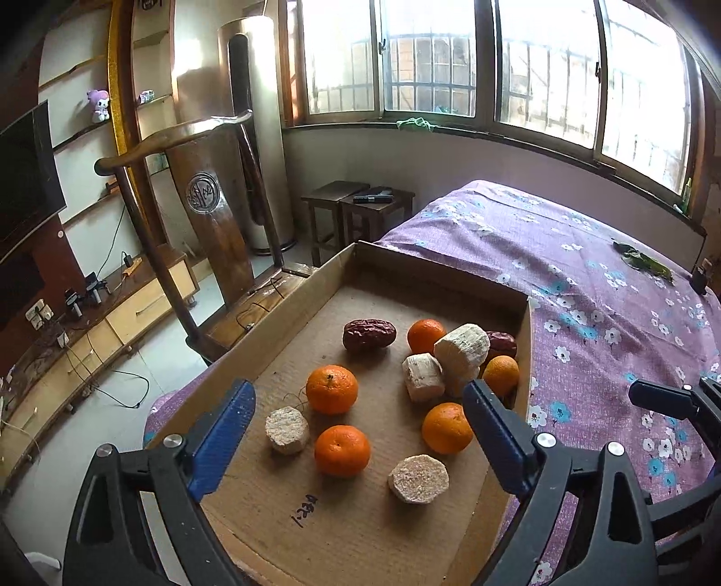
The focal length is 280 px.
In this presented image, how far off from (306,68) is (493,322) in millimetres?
2124

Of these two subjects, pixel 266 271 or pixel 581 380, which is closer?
pixel 581 380

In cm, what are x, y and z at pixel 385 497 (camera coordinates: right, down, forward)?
(1.6, 12.2, 14.3)

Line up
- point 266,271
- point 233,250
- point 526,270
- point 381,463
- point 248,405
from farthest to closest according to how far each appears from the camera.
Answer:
point 266,271, point 233,250, point 526,270, point 381,463, point 248,405

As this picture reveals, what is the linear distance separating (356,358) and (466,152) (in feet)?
4.428

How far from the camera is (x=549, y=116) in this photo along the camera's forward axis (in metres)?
0.932

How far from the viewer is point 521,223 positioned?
0.478m

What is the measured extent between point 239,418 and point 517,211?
655 mm

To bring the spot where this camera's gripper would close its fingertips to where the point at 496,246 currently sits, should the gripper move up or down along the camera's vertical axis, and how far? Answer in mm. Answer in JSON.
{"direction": "up", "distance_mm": 125}

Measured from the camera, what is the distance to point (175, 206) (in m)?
1.489

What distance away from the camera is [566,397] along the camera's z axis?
7.64 inches

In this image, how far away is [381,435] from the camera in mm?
178

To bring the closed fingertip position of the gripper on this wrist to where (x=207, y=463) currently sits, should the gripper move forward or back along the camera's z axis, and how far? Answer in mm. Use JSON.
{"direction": "back", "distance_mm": 65}

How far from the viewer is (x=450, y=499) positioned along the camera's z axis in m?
0.139

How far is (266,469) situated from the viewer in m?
0.157

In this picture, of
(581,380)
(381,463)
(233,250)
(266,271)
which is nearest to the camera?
(381,463)

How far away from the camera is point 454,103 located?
4.028 ft

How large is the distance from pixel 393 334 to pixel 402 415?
6.8 centimetres

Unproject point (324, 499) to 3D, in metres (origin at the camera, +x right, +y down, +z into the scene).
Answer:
(-0.022, 0.123, 0.142)

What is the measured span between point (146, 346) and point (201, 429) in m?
1.662

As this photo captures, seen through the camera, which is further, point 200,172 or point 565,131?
point 565,131

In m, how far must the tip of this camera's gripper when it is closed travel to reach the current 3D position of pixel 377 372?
0.094

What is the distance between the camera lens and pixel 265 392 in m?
0.207

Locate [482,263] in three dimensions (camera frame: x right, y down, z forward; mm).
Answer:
(168, -55, 351)

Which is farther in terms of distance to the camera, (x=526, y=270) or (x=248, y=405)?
(x=526, y=270)

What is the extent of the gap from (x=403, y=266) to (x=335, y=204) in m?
1.227

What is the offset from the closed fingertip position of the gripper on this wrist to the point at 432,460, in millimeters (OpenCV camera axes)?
(43, 57, 9)
